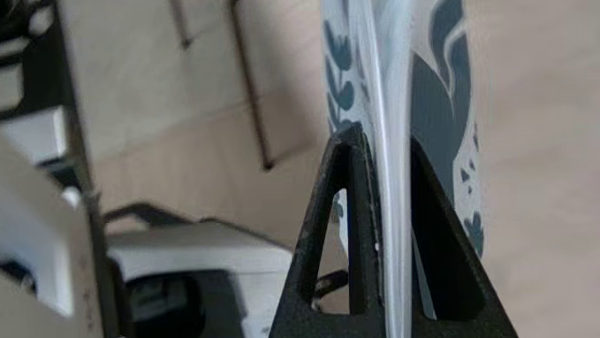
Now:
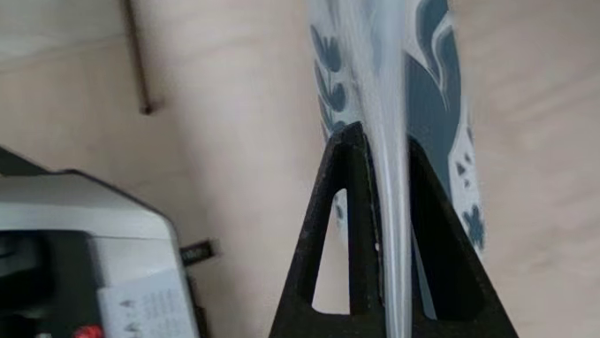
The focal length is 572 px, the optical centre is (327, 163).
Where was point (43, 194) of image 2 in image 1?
[188, 239]
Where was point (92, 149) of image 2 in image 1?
[223, 205]
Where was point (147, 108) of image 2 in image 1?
[266, 165]
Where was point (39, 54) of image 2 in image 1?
[174, 128]
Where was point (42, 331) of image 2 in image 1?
out of view
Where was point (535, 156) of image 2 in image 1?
[599, 108]
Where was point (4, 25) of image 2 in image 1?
[145, 107]
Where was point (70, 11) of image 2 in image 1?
[197, 89]
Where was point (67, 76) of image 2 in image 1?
[198, 144]
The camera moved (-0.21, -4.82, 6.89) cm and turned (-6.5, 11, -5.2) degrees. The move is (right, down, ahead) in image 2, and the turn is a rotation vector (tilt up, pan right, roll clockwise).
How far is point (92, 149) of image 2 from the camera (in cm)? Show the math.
Same point in image 1: (223, 205)
Lens distortion: small
With the camera's turn undone = (223, 205) rotated by (6.5, -11, 5.2) degrees = (104, 125)
Shift in y = 125 - 149 = -24 px
Pixels from centre = 125 - 163 = -38 px
Depth = (focal length * move down - pixels from centre * move ahead) / shift = (572 * (-4.82) - (-38) * 6.89) / (-24) = (-2757.04 - (-261.82)) / (-24) = -2495.22 / (-24) = 104.0 cm
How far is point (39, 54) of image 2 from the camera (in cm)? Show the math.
Same point in image 1: (174, 128)
Lens distortion: small
With the camera's turn undone = (174, 128) rotated by (6.5, -11, 5.2) degrees = (52, 37)
Shift in y = 37 - 54 = -17 px
Pixels from centre = 37 - 163 = -126 px
Depth = (focal length * move down - pixels from centre * move ahead) / shift = (572 * (-4.82) - (-126) * 6.89) / (-17) = (-2757.04 - (-868.14)) / (-17) = -1888.9 / (-17) = 111.1 cm
